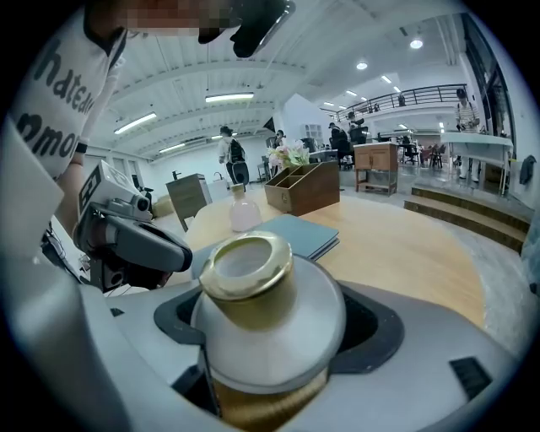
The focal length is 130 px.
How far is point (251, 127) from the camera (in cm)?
480.0
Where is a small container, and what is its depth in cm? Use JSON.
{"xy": [245, 213], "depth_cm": 28.3}
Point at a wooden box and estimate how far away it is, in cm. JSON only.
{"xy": [299, 191], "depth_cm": 28.8}
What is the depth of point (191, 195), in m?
1.598
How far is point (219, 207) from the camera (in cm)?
61.1
